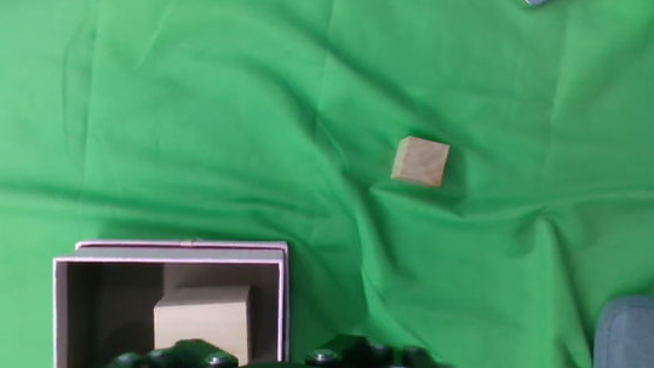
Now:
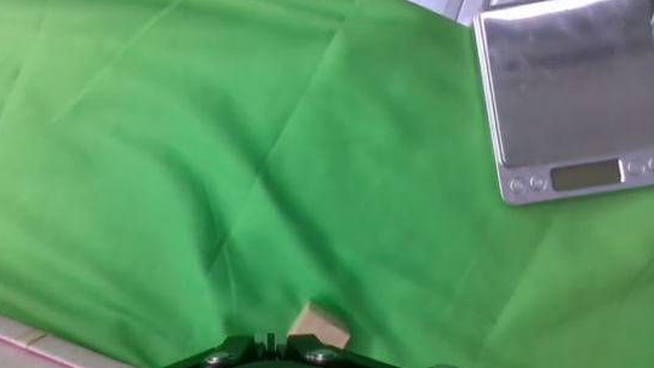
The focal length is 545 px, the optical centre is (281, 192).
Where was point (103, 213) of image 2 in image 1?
[208, 126]
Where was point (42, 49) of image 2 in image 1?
[110, 6]
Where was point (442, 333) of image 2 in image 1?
[515, 127]
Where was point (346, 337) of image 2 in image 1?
[445, 151]
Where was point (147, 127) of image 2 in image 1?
[220, 43]
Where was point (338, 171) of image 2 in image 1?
[389, 26]
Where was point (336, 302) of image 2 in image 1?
[424, 131]
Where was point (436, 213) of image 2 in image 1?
[478, 34]
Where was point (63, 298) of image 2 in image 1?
[198, 207]
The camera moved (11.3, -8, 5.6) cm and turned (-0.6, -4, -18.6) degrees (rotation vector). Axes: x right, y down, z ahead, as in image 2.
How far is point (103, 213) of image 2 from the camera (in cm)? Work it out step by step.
Same point in image 1: (208, 126)
Lens distortion: small
Corrected for the turn = (208, 126) rotated by (0.6, 4, 18.6) degrees = (271, 107)
Parallax in x = 271 − 103 = 168 px
Pixels from centre = 271 − 281 = -10 px
Depth = (focal length × move right − pixels from centre × move ahead) ÷ parallax = (545 × 11.3 − (-10) × 5.6) ÷ 168 = (6158.5 − (-56)) ÷ 168 = 6214.5 ÷ 168 = 37.0 cm
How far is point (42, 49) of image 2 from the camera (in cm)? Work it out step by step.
Same point in image 1: (110, 6)
Lens distortion: small
Corrected for the turn = (110, 6) rotated by (0.6, 4, 18.6) degrees = (218, -36)
Parallax in x = 218 − 42 = 176 px
Pixels from centre = 218 − 281 = -63 px
Depth = (focal length × move right − pixels from centre × move ahead) ÷ parallax = (545 × 11.3 − (-63) × 5.6) ÷ 176 = (6158.5 − (-352.8)) ÷ 176 = 6511.3 ÷ 176 = 37.0 cm
